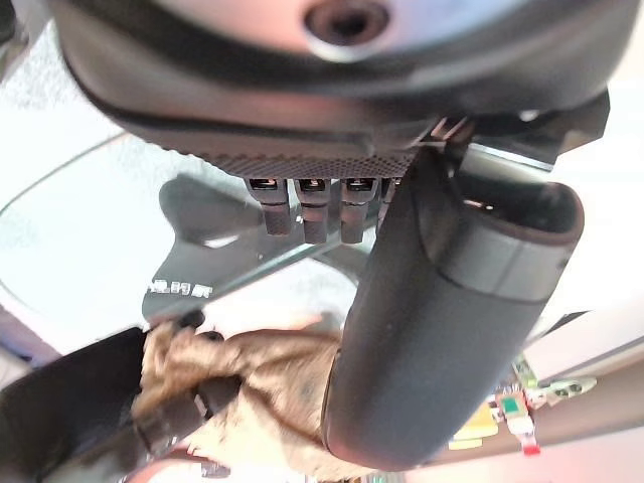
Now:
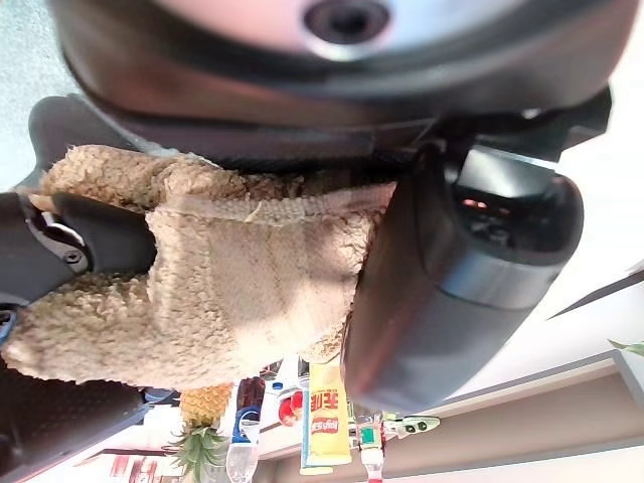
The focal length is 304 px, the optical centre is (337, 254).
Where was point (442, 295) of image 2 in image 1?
on the gripper
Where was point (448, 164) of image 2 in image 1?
on the gripper
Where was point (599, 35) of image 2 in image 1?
on the gripper
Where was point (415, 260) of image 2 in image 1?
on the gripper
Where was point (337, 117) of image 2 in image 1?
on the gripper
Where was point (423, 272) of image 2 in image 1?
on the gripper
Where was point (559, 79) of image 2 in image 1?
on the gripper
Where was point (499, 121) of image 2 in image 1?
on the gripper
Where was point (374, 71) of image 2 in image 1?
on the gripper
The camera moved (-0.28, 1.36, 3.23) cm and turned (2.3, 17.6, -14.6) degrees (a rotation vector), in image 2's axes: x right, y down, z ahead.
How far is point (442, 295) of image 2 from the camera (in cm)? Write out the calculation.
Same point in image 1: it moves with the camera, so can't triangulate
Depth by eye ≈ 6.1 cm
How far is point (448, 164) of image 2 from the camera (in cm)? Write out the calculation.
Same point in image 1: it moves with the camera, so can't triangulate
Depth by eye ≈ 5.6 cm
